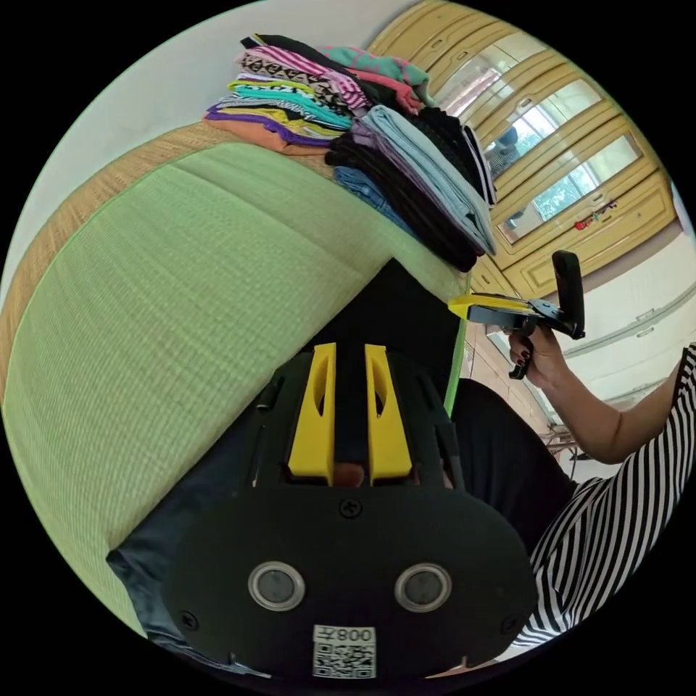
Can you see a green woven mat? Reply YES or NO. YES
